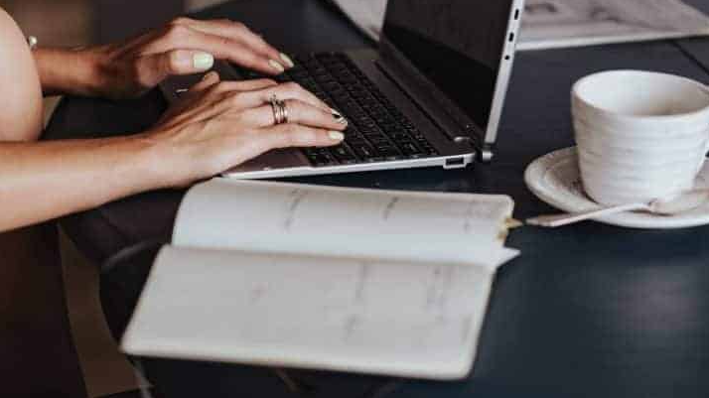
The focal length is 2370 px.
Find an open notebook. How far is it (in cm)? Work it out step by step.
Position in the image: (326, 279)
Opposite edges: (146, 285), (517, 251)
Apparent size = sqrt((517 - 146)**2 + (285 - 251)**2) = 373 px
Real size ~ 22.1 cm
Distance from the camera = focal length * real size / apparent size = 2370 * 22.1 / 373 = 140.4 cm
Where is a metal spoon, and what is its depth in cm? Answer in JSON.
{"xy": [641, 205], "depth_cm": 151.7}
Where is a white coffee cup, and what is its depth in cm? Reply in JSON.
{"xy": [646, 131], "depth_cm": 148.5}
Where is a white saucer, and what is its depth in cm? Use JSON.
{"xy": [574, 199], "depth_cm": 153.5}
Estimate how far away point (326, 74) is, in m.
1.783
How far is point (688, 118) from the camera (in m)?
1.485
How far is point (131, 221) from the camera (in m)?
1.517
